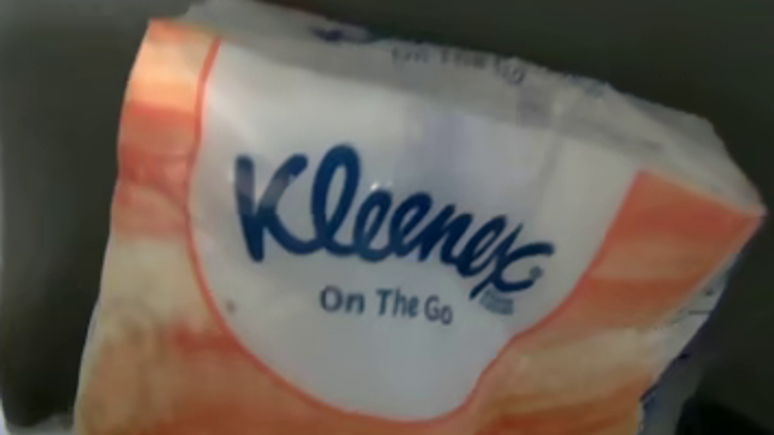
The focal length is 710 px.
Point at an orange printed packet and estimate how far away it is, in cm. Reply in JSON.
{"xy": [429, 230], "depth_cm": 6.3}
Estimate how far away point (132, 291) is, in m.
0.069
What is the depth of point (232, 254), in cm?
6.5
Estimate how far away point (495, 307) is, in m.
0.066
